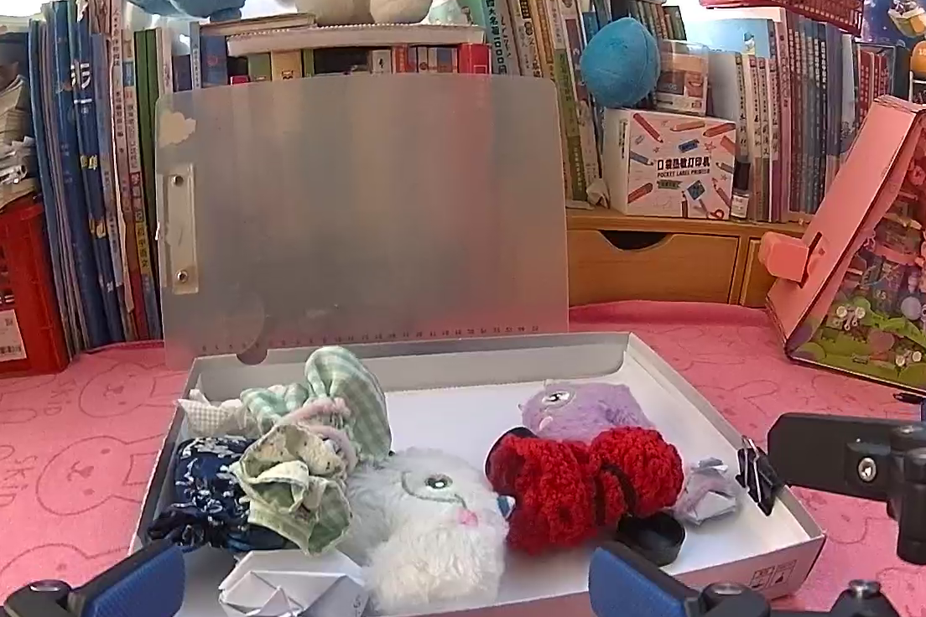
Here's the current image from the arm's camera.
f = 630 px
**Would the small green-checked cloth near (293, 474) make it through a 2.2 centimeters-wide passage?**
Nope

